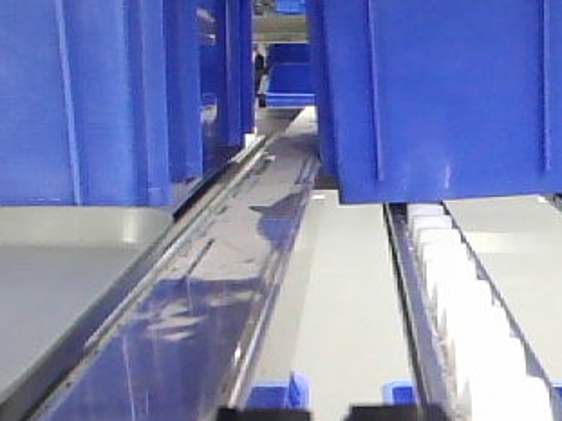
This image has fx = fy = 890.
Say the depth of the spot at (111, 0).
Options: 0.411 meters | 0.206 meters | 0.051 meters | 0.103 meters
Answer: 0.411 meters
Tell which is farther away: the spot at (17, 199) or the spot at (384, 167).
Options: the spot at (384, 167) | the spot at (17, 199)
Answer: the spot at (384, 167)
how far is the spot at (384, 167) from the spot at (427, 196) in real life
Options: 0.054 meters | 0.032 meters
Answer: 0.032 meters
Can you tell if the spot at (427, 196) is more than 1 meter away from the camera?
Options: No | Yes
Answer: No
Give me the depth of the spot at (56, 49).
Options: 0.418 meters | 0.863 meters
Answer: 0.418 meters
